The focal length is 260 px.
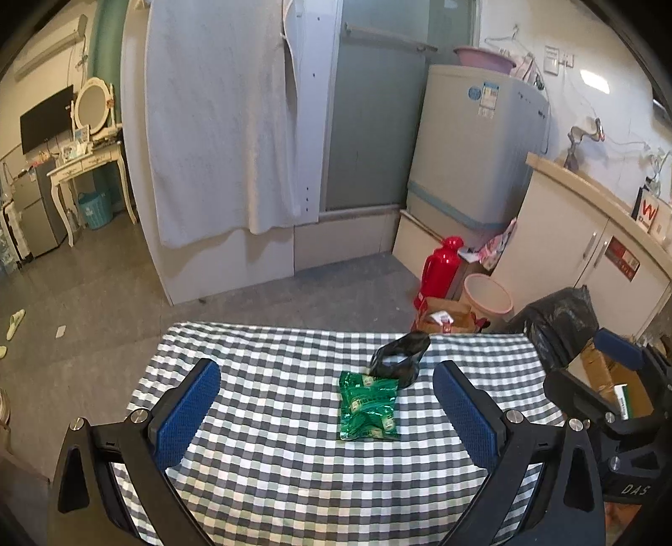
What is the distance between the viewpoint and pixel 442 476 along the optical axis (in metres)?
0.20

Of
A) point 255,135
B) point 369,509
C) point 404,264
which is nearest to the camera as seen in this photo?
point 369,509

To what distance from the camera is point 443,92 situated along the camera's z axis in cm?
76.6

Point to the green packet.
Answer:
[370,405]

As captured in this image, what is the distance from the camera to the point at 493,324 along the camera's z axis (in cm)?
86.2

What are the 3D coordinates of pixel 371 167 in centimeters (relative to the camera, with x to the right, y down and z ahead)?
(20.6, -55.4, 108.6)

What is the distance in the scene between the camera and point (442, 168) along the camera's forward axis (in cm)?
93.8

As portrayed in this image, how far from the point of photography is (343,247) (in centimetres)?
130.0

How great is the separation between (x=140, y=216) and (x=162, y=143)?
292 millimetres

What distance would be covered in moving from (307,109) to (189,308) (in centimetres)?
95.6

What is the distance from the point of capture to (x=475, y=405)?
7.2cm

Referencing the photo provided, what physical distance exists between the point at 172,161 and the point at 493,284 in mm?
1291

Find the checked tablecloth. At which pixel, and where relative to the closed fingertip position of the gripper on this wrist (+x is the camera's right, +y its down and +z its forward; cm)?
(293, 462), offset (-3.1, 13.5, 8.0)

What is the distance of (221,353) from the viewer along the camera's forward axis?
11.62 inches

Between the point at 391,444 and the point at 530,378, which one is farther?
the point at 530,378

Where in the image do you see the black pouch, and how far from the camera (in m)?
[397, 357], 0.272 m

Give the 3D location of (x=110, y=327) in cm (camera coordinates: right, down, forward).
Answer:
(-102.1, 18.7, 89.9)

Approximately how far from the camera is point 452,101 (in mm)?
750

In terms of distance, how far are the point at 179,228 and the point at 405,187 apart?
1064mm
